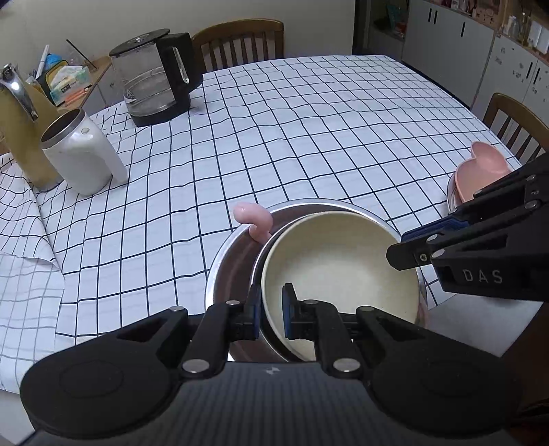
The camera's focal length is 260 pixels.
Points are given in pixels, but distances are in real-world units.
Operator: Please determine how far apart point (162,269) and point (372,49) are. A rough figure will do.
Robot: 3.41 meters
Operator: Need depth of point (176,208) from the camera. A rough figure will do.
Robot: 0.32 meters
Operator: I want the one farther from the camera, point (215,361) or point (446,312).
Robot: Point (446,312)
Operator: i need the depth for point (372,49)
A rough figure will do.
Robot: 2.42 meters
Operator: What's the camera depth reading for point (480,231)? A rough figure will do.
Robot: 0.09 meters
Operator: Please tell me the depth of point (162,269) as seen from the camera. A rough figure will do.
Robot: 0.28 meters
